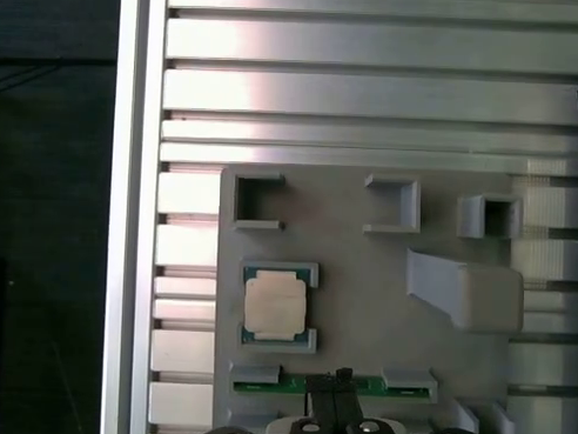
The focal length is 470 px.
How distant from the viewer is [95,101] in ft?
4.073

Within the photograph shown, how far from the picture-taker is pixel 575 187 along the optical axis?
1.146 ft

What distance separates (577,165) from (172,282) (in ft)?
1.059

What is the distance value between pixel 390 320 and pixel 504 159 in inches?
5.91

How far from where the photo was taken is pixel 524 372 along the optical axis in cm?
34.8

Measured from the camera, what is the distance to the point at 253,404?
34.6cm

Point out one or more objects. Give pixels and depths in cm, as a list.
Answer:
- grey plastic fixture [363, 278]: 34.5 cm
- cpu [277, 305]: 33.2 cm
- thin green memory stick [370, 387]: 32.7 cm

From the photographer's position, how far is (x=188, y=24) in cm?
36.1

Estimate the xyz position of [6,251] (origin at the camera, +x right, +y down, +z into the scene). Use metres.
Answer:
(-0.741, 0.089, 1.236)

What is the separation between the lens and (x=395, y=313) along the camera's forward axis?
0.344 metres

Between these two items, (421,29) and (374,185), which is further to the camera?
(421,29)

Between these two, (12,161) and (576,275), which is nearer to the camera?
(576,275)

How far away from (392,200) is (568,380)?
0.192 meters

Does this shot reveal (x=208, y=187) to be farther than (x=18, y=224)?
No

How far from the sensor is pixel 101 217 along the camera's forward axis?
48.47 inches

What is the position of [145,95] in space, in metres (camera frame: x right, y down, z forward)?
(-0.112, -0.094, 0.364)

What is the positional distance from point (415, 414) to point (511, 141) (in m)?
0.218

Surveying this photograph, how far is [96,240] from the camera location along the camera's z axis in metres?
1.229
